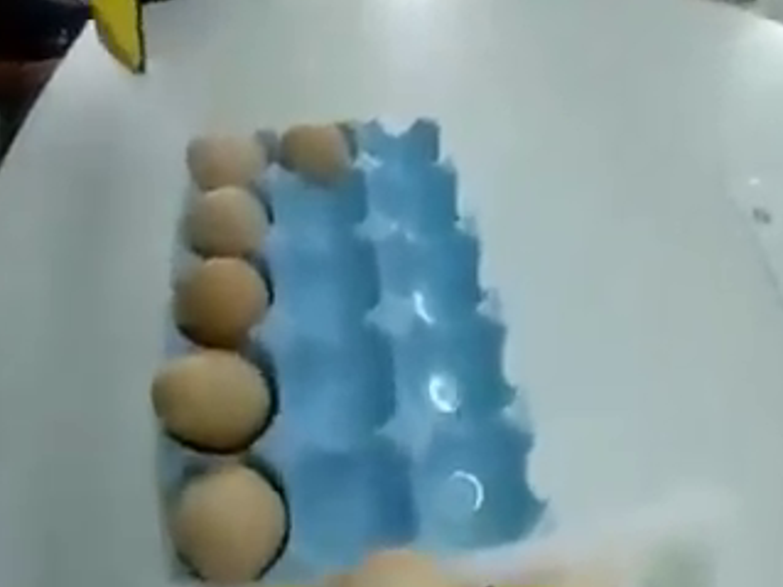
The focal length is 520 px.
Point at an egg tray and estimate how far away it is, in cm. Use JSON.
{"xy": [393, 443], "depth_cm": 19.0}
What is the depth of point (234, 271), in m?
0.204
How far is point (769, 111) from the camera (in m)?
0.400
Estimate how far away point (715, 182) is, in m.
0.325
